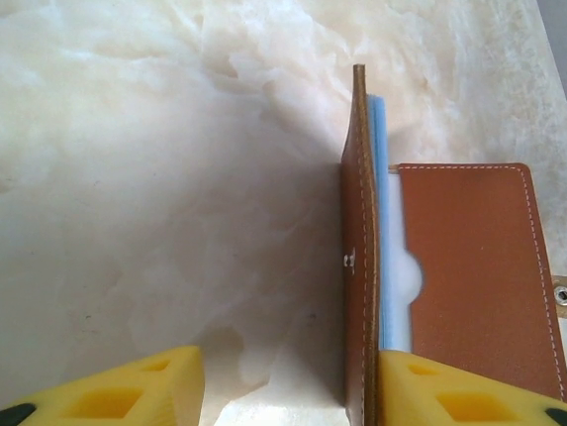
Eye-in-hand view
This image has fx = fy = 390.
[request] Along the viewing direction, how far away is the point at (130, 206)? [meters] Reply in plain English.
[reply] In this image, the depth of the point at (130, 206) is roughly 0.113 m.
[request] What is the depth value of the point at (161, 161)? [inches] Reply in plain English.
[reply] The distance from the camera to the point at (161, 161) is 4.8 in.
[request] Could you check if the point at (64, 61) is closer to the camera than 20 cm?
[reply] Yes.
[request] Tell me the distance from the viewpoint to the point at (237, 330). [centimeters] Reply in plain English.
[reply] The estimated depth of the point at (237, 330) from the camera is 12.7 cm.
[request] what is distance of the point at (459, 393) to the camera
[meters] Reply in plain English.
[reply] The point at (459, 393) has a depth from the camera of 0.069 m.
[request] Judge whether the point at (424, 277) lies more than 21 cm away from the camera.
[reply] No.
